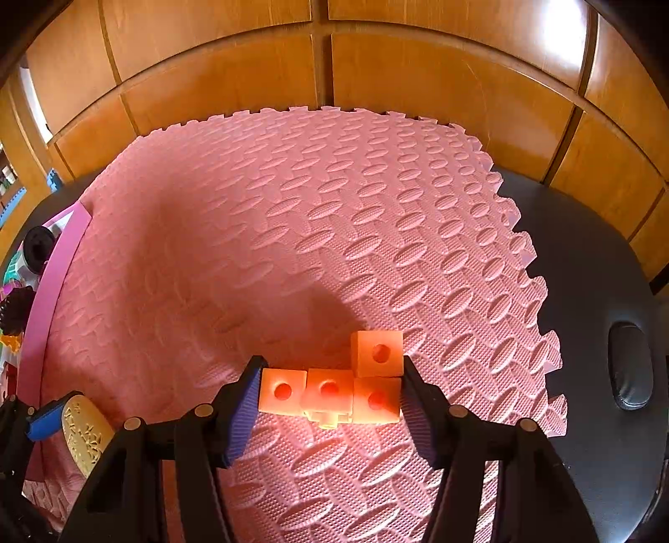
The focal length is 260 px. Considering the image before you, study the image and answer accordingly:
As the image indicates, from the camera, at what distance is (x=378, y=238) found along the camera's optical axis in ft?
0.549

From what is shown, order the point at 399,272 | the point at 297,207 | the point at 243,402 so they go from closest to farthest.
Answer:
the point at 243,402 → the point at 399,272 → the point at 297,207

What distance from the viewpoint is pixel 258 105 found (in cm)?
30.5

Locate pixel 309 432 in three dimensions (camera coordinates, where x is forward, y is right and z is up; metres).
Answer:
(0.109, -0.009, -0.067)

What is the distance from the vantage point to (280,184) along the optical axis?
20.0 cm

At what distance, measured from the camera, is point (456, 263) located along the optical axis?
15.6 cm

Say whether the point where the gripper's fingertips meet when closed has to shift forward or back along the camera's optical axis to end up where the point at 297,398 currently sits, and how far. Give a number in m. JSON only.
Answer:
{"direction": "back", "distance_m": 0.030}

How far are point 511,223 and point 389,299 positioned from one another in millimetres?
145

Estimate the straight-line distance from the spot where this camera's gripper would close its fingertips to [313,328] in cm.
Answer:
2.0

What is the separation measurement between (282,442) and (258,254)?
4.50 inches

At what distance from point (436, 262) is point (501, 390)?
0.091 m

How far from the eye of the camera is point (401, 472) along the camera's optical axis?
0.096 meters

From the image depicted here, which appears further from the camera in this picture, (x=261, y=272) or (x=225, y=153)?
(x=225, y=153)

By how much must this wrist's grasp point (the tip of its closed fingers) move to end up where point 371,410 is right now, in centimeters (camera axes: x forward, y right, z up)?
(-3.4, 1.6, -1.1)

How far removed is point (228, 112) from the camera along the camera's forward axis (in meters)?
0.316

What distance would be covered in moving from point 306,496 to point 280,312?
0.099 meters

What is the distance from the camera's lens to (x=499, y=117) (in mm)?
244

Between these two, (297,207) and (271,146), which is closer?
(297,207)

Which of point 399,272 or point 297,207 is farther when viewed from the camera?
point 297,207

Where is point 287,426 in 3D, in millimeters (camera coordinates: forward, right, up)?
(110, -20, -64)

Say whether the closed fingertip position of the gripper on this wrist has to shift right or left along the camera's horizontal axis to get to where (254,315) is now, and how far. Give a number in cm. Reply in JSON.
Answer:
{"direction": "left", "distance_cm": 4.3}

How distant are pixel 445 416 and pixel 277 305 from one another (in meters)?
0.104

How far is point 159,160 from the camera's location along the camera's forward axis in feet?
0.825

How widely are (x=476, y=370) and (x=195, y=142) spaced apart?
38.0 cm

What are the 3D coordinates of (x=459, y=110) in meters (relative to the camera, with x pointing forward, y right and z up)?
(0.259, 0.182, 0.254)

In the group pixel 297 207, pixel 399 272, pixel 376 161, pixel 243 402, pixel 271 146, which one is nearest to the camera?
pixel 243 402

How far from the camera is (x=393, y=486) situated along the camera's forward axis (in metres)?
0.093
